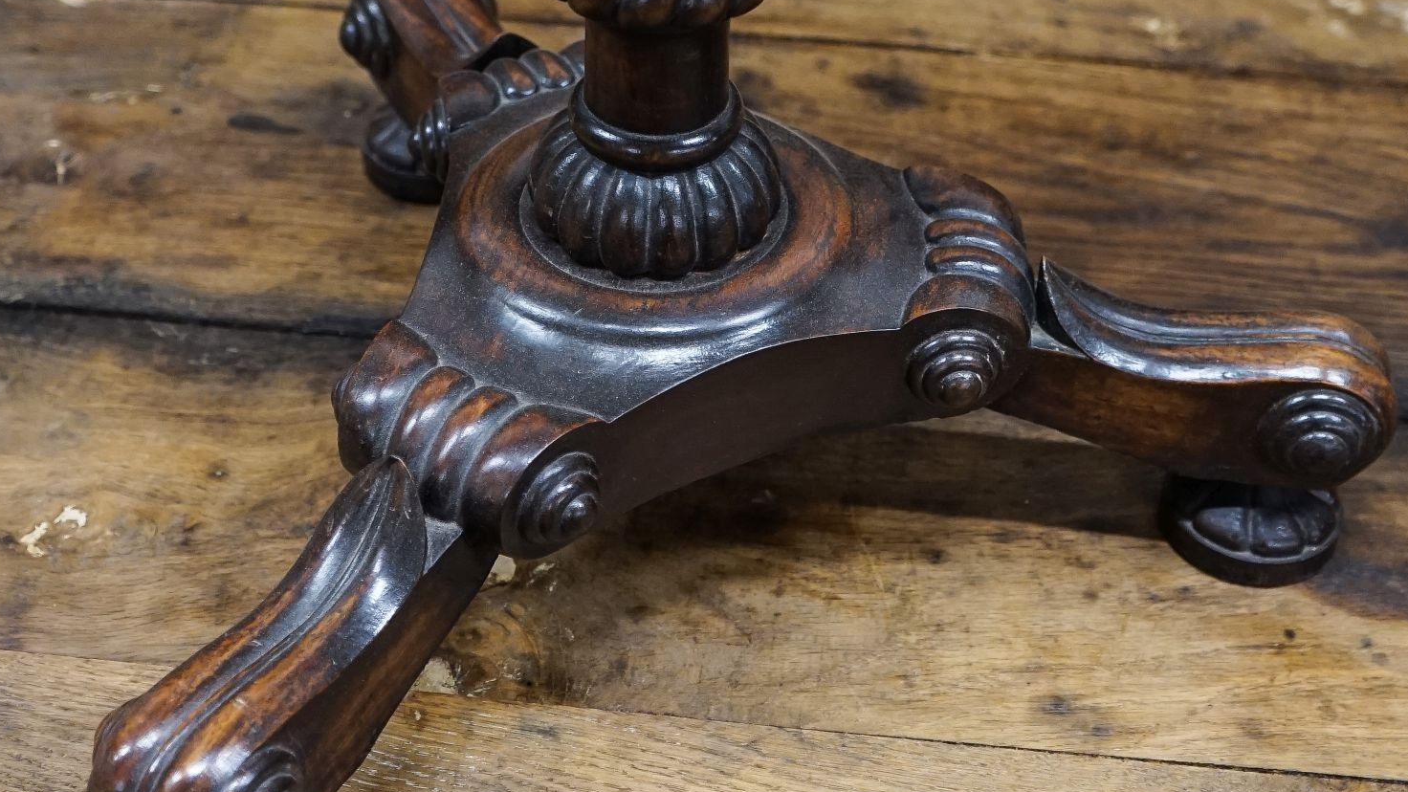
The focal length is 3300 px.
The distance of the spot at (261, 205) from the scroll foot at (278, 735) is about 346 mm.
From the lens, the carved wooden pedestal base at (640, 422) is about 984 mm away.
The distance from the camera to the scroll foot at (278, 735) is 901 mm.
